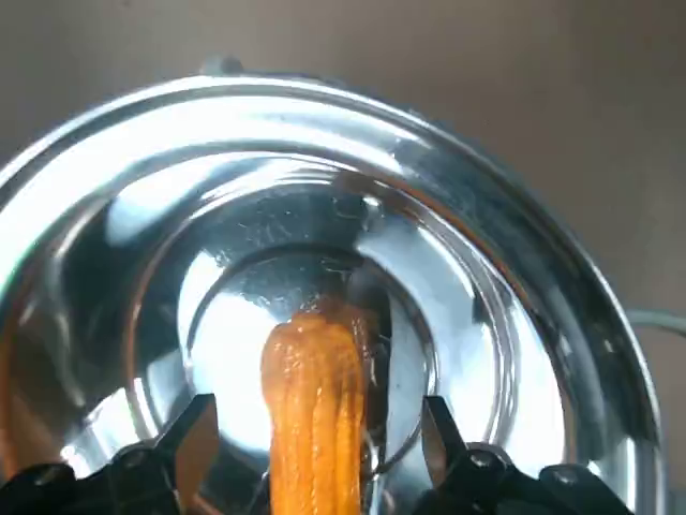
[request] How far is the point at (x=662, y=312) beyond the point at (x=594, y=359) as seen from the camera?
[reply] The gap is 11.7cm.
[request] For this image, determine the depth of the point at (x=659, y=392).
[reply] I'd estimate 23.8cm.
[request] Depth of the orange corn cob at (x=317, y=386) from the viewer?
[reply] That's 17.0cm.
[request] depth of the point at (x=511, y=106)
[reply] Somewhere near 23.3cm.
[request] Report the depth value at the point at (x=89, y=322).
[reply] I'd estimate 19.1cm.
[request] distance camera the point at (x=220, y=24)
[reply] Around 25.0cm.
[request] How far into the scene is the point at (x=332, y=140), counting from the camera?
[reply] About 12.2cm.
